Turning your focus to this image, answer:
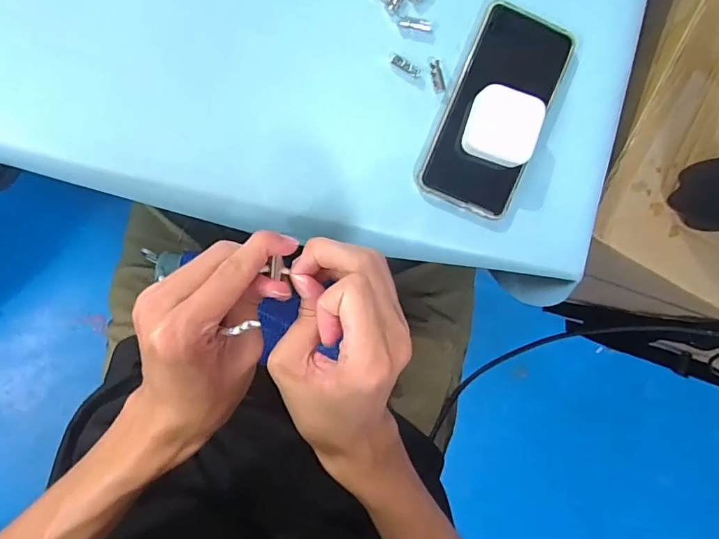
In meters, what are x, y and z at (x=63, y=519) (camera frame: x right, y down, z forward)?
(-0.179, 0.152, 0.290)

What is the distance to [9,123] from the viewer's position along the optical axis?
0.377 m

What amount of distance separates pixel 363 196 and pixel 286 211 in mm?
65

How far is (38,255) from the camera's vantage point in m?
1.084

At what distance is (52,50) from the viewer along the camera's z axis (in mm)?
371

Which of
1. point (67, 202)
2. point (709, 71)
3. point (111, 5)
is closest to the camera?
point (111, 5)

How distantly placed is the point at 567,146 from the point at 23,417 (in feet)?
4.137

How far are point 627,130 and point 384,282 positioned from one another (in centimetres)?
32.9

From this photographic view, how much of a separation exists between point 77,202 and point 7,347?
36.2cm

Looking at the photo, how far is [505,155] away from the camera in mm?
383

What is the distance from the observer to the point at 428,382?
0.497m

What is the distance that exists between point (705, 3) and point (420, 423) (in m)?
0.480

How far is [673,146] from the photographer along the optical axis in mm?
461

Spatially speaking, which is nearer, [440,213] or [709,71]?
[440,213]

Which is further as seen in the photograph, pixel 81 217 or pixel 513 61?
pixel 81 217

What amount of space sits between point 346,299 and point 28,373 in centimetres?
115.7

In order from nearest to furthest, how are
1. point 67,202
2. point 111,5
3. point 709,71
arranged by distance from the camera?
point 111,5 → point 709,71 → point 67,202

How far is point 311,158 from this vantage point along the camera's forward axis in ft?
1.289

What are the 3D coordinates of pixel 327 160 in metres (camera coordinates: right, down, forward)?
(-0.027, -0.090, 0.394)

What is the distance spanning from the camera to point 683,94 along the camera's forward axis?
458 millimetres

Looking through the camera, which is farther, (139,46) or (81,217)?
(81,217)

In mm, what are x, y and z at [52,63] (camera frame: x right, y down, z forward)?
(-246, -165, 374)

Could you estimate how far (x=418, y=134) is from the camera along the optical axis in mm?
396
